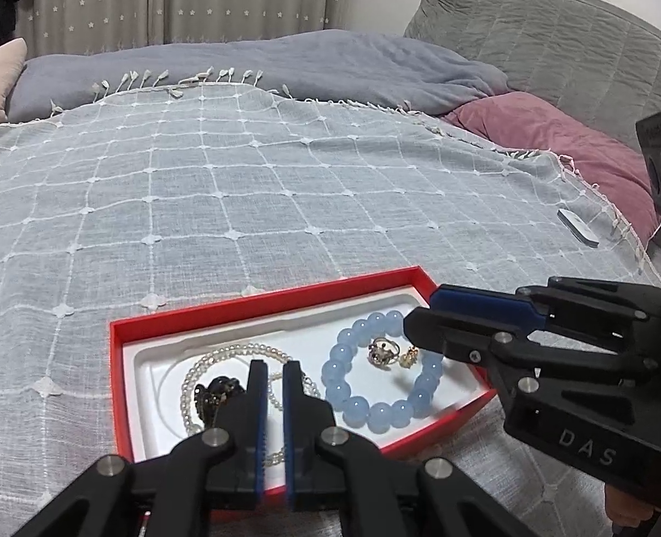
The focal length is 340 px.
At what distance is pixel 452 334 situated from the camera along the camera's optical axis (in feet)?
0.429

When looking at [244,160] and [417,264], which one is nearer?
[417,264]

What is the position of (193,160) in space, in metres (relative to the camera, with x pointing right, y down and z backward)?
(-0.163, -0.136, -0.374)

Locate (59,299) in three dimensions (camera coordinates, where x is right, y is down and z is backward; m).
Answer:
(-0.194, 0.021, -0.185)

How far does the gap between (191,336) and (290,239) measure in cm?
15.4

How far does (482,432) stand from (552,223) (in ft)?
1.473

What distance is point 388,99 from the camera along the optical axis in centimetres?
77.6

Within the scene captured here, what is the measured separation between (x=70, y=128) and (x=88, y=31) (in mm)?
1744

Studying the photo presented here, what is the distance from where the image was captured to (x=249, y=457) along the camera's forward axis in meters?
0.070

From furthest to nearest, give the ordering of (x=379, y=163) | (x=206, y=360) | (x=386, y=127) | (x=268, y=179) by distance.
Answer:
(x=386, y=127) > (x=379, y=163) > (x=268, y=179) > (x=206, y=360)

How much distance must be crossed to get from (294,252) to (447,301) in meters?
0.150

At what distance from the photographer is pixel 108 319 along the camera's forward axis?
7.36 inches

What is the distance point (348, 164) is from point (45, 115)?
2.120ft

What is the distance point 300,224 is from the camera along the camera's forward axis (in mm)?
309

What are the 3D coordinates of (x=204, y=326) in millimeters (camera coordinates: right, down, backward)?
(-61, 28, -154)

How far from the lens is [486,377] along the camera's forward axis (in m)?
0.158

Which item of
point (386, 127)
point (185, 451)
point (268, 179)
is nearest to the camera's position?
point (185, 451)

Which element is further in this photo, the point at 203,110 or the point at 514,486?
the point at 203,110

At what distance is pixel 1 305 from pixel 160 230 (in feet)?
0.508

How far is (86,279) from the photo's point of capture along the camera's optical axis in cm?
20.6

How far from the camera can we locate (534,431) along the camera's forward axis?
7.4cm

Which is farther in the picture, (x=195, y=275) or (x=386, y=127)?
(x=386, y=127)

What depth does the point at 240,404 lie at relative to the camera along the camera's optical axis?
0.091 metres
